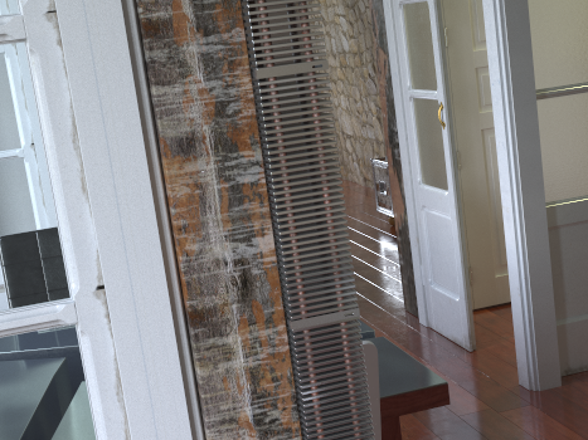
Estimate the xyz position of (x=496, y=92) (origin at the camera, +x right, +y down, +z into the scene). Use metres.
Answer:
(0.78, -0.49, 4.25)

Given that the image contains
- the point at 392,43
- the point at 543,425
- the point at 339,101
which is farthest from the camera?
the point at 339,101

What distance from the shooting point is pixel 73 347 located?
5.73ft

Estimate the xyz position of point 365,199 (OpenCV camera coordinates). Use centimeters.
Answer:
(62, -18, 960)

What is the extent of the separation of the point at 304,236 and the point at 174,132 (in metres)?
0.26

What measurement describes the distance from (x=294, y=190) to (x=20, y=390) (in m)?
0.52

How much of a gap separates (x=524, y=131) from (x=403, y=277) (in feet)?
5.68

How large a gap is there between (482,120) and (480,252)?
0.67 meters

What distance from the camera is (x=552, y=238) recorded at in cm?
445

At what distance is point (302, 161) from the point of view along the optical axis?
5.68 feet

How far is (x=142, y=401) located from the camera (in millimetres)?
1756

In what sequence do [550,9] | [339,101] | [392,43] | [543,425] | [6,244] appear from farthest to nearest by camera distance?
[339,101] → [392,43] → [550,9] → [543,425] → [6,244]

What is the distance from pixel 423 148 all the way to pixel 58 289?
363cm

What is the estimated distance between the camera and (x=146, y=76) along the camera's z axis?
1725mm

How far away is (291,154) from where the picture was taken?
1.74m

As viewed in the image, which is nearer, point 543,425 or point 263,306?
point 263,306

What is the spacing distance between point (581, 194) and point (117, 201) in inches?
122

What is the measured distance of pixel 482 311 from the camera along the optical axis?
566 centimetres

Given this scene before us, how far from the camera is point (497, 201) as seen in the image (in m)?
5.61

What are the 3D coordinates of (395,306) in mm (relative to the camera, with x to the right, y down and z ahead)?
(551, 466, 5984)

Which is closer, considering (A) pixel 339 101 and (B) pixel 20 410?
(B) pixel 20 410

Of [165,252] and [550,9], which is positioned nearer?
[165,252]

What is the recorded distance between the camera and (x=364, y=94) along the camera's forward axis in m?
9.89
